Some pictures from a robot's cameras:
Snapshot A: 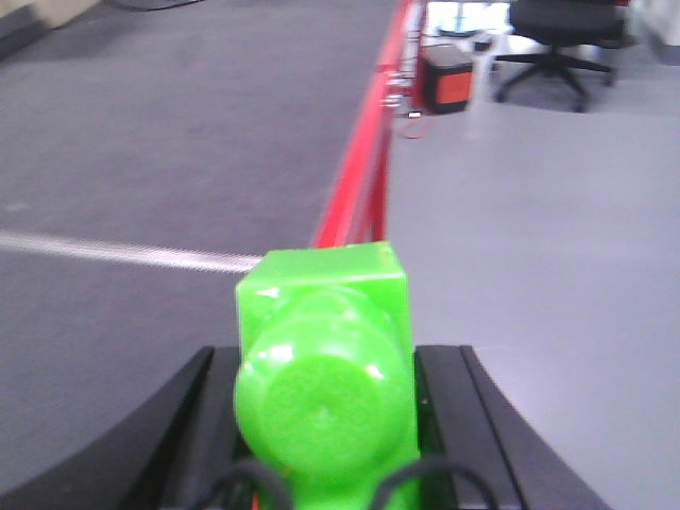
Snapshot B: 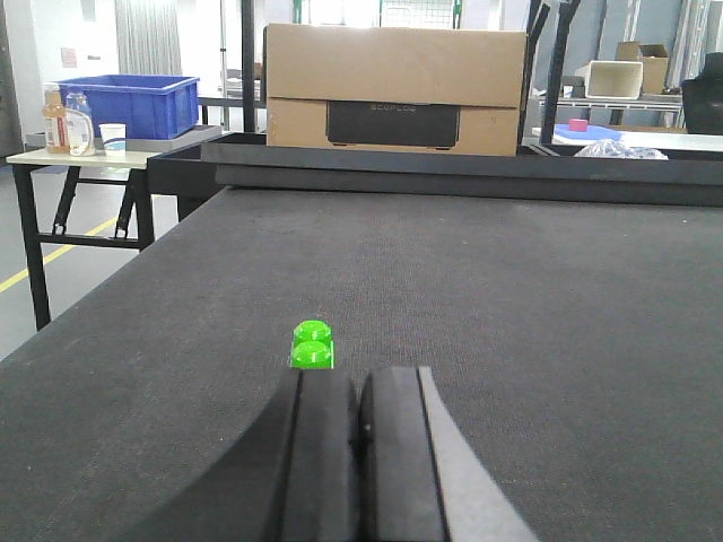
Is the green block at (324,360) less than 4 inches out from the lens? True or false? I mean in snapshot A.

True

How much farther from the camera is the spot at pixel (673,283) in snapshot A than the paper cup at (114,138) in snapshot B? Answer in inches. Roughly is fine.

10 inches

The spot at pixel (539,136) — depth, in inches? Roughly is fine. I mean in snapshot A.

95 inches

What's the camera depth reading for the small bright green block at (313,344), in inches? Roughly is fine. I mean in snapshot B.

16 inches

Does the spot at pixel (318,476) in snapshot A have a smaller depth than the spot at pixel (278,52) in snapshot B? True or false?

True

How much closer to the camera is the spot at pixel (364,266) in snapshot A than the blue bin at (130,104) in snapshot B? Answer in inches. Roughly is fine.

54 inches

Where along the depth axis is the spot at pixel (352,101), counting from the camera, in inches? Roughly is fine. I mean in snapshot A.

40 inches

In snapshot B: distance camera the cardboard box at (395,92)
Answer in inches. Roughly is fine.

39 inches

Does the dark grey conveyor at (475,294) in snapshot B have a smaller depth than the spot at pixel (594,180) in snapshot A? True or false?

True

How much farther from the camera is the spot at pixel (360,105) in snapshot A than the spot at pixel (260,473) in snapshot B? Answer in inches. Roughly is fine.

33 inches

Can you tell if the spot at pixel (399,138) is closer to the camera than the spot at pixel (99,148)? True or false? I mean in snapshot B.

True

